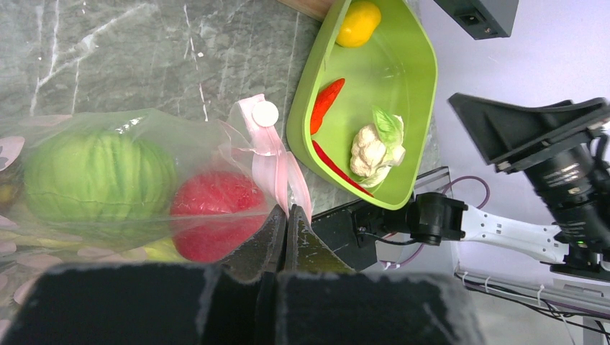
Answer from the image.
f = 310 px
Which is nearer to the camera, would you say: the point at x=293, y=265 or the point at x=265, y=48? point at x=293, y=265
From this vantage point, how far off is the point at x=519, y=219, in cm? 70.7
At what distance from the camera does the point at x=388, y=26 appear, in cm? 59.0
